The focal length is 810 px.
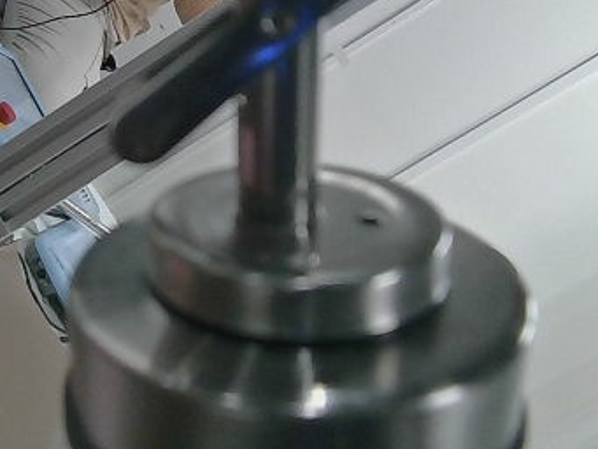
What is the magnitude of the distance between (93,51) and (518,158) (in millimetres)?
1526

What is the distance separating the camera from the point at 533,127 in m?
2.57

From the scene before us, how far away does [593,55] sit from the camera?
253.7 cm

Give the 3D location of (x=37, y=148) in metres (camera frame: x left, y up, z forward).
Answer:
(0.197, 0.057, 0.594)

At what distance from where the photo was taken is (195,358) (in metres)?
0.17

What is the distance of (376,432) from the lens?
0.525 feet

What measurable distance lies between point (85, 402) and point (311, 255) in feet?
0.20

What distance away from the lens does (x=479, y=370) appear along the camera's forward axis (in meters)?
0.17

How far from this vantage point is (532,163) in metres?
2.60

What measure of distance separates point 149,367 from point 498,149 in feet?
8.26

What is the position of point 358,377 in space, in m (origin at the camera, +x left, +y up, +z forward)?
(-0.011, -0.030, 0.164)

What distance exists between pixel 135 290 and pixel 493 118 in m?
2.49

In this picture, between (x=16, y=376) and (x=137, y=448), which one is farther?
(x=16, y=376)

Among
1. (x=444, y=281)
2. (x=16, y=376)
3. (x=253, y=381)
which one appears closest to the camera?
(x=253, y=381)

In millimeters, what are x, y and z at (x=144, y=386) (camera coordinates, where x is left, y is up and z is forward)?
(31, -33, 163)

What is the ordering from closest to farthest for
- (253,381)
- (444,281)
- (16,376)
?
(253,381)
(444,281)
(16,376)

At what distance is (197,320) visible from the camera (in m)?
0.17

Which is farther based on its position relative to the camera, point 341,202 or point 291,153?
point 341,202

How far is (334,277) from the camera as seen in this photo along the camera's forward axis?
166mm

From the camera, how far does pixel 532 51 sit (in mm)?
2528

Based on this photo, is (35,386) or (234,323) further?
(35,386)

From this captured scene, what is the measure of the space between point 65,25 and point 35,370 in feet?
3.35

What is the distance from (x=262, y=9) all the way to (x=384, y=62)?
2413mm
